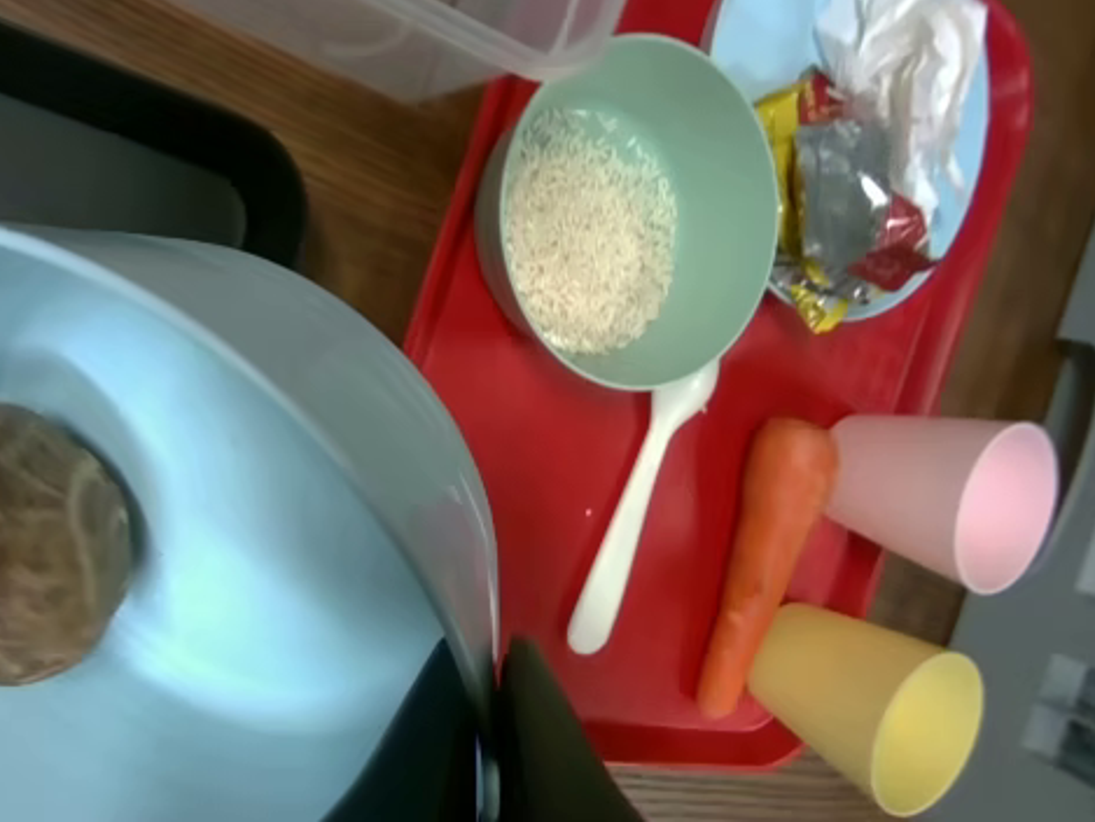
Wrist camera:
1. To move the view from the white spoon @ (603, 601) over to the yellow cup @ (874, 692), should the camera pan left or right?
Right
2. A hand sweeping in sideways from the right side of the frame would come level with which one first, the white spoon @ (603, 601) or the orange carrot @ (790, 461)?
The orange carrot
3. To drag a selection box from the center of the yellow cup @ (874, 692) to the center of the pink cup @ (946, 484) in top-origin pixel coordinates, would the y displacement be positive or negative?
Negative
